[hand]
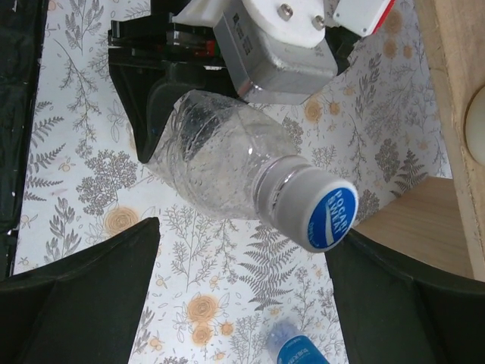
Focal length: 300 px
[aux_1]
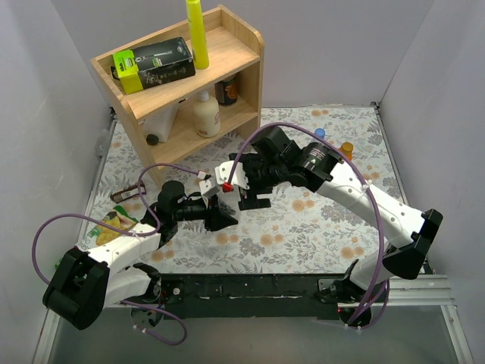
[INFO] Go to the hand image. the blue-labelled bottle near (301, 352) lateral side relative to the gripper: right
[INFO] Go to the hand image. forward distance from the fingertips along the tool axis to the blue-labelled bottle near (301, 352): 0.006 m
